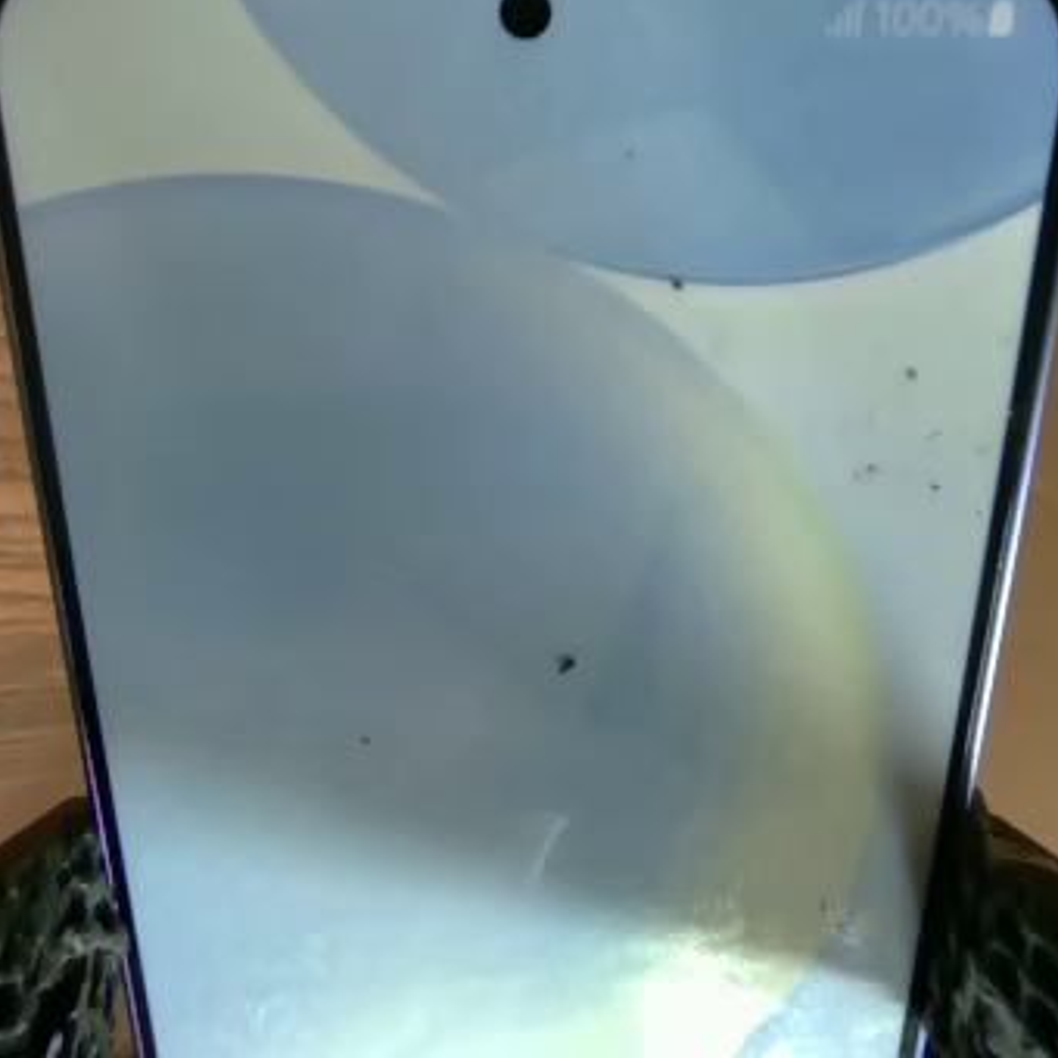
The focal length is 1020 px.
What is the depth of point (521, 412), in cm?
7.3
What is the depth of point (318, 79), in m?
0.065
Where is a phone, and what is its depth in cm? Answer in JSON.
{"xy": [533, 234], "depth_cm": 6.9}
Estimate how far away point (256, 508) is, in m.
0.075
